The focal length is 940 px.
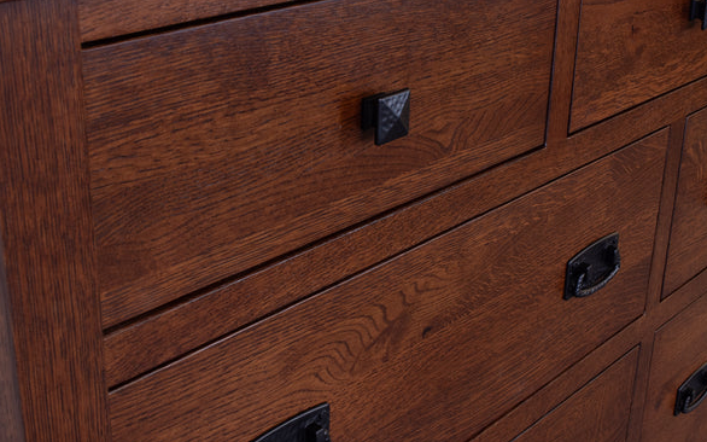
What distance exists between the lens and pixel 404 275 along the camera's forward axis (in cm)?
73

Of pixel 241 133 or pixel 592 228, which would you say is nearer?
pixel 241 133

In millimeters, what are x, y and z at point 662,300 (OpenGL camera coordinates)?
(362, -92, -1095)

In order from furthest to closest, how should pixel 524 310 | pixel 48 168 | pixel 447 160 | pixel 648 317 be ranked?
pixel 648 317
pixel 524 310
pixel 447 160
pixel 48 168

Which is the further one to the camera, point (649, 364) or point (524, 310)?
point (649, 364)

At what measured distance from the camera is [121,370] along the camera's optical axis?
548 mm

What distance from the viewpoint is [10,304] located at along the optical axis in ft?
1.58

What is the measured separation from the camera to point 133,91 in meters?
0.50

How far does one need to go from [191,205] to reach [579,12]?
426 millimetres

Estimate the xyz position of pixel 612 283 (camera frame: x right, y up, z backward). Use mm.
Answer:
(275, -66, -996)

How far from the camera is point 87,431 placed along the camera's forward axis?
1.76ft

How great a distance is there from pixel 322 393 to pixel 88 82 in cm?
31

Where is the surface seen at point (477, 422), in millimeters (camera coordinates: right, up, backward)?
(114, -185, -861)

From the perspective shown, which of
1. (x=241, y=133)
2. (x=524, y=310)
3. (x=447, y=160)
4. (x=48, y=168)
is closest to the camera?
(x=48, y=168)

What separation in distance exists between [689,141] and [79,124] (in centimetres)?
77

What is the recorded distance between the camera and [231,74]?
548mm

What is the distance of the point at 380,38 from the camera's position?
639mm

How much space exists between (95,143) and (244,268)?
0.15 m

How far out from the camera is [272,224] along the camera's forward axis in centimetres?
61

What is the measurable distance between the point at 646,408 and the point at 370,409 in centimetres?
54

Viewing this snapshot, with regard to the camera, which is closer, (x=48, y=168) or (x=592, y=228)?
(x=48, y=168)

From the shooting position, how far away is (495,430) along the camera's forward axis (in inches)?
34.8

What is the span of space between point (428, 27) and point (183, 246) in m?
0.25
